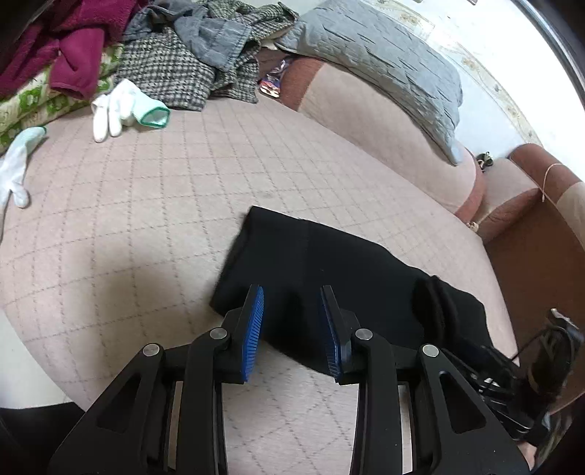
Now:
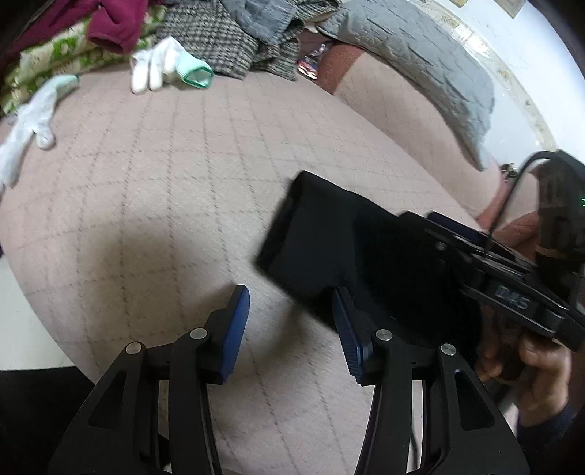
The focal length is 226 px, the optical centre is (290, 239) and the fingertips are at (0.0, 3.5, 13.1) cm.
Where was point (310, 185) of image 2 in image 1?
[260, 220]
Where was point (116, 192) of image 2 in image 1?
[85, 248]
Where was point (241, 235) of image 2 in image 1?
[195, 279]
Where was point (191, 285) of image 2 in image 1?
[155, 329]
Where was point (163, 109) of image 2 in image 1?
[123, 156]
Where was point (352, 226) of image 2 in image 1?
[306, 252]
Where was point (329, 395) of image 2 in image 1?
[293, 417]
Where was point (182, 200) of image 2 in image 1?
[141, 250]
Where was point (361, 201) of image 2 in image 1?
[312, 227]
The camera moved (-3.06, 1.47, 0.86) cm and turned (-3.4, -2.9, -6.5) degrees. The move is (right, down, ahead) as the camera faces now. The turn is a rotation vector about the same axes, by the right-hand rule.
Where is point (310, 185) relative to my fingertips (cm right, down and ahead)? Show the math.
Same point in image 1: (260, 220)
Lens distortion: small
Corrected for the turn = (260, 220) rotated by (3.4, 2.9, 6.5) degrees = (274, 204)
Shift in x = 274 − 310 = -36 px
Pixels from centre = 274 − 290 = -16 px
Depth = (focal length × move right − pixels from centre × move ahead) / shift = (226 × (-3.06) − (-16) × 0.86) / (-36) = (-691.56 − (-13.76)) / (-36) = -677.8 / (-36) = 18.8 cm
Right of the camera ≈ 1.8 cm
Down from the camera ≈ -4.6 cm
Offset = (right, down, depth) − fingertips = (1.8, -4.6, 18.8) − (0.0, 3.5, 13.1) = (1.8, -8.1, 5.7) cm
Would closing now pinch that exact spot? no
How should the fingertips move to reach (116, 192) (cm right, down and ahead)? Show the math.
Same point in image 1: (85, 248)
Lens distortion: too large to triangulate
Estimated depth ≈ 12.0 cm
Right of the camera ≈ -12.1 cm
Down from the camera ≈ -3.3 cm
Offset = (right, down, depth) − fingertips = (-12.1, -3.3, 12.0) − (0.0, 3.5, 13.1) = (-12.1, -6.8, -1.1) cm
Would closing now pinch that exact spot? no
